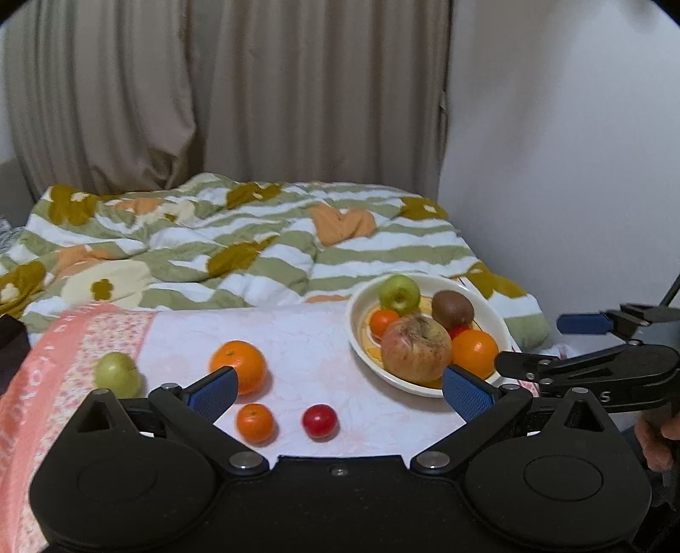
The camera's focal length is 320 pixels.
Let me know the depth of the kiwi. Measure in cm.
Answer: 36.9 cm
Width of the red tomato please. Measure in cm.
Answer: 3.1 cm
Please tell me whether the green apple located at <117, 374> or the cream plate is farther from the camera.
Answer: the cream plate
